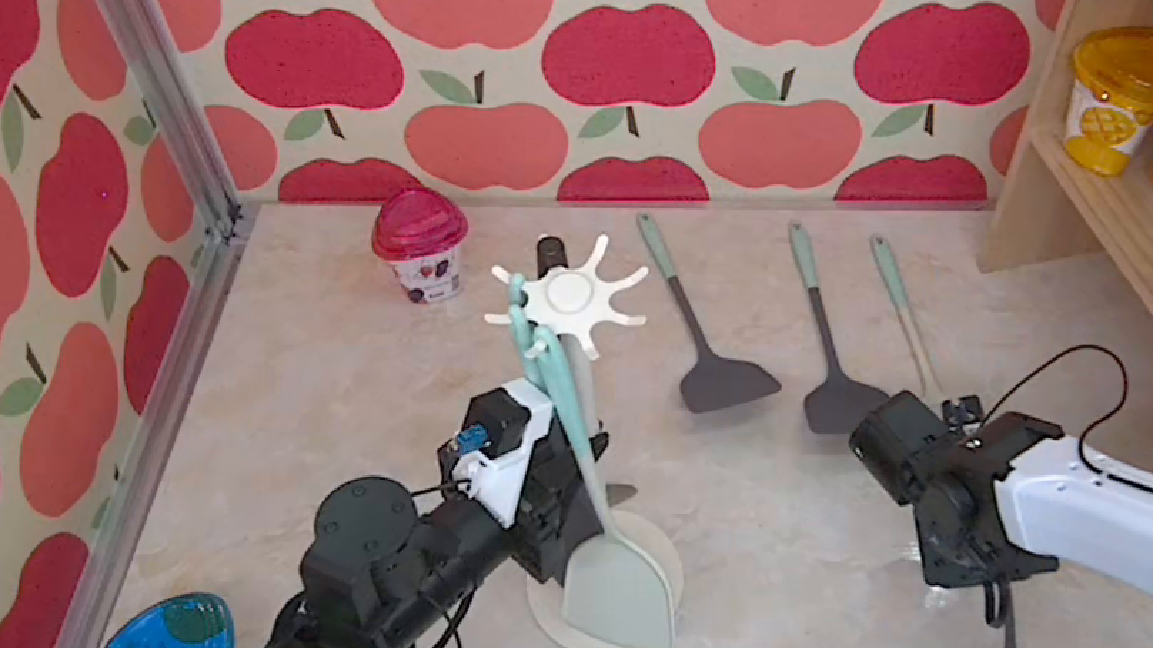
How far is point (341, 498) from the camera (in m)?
0.60
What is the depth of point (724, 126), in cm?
119.0
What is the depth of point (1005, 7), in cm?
108.7
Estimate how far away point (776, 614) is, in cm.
92.6
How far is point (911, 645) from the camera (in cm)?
90.8
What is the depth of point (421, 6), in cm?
106.8
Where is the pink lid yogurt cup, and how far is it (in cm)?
(417, 233), 107.2 cm
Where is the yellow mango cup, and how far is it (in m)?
(1125, 74), 0.909 m
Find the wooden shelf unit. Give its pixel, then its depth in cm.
(1130, 167), 96.3 cm
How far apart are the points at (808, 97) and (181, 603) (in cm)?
79.3
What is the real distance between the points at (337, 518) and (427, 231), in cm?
52.9
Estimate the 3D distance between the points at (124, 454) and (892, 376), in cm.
79.6
